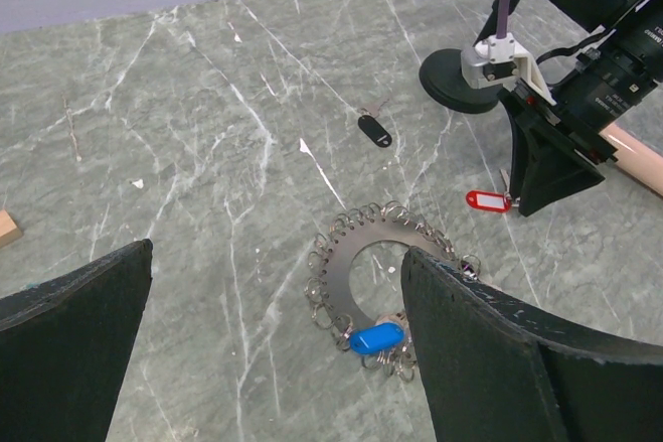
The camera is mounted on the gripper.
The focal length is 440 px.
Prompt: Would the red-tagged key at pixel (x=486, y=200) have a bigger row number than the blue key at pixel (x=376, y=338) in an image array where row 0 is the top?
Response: No

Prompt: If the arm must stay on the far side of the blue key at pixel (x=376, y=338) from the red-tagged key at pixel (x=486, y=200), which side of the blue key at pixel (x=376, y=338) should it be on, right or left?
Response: Left

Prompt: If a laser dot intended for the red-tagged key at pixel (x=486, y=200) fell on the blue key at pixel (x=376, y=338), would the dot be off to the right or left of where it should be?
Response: Left

